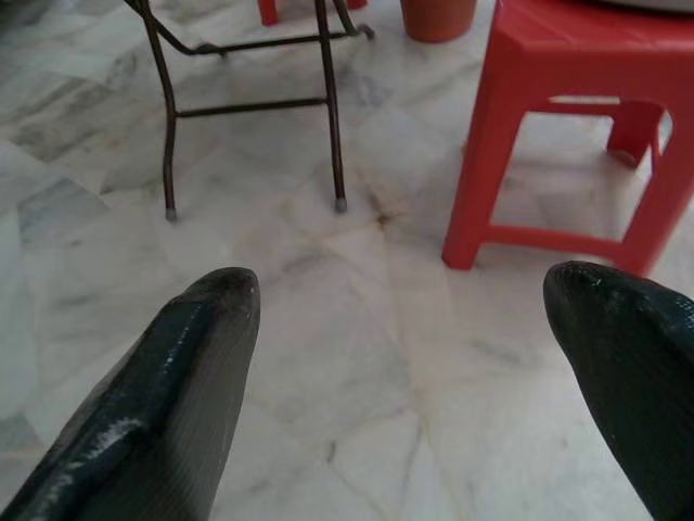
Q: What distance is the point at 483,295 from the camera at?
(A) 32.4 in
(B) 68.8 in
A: (A) 32.4 in
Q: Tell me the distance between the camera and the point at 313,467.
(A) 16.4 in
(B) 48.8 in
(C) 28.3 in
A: (C) 28.3 in
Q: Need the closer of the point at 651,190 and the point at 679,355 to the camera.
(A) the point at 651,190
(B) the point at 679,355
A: (B) the point at 679,355
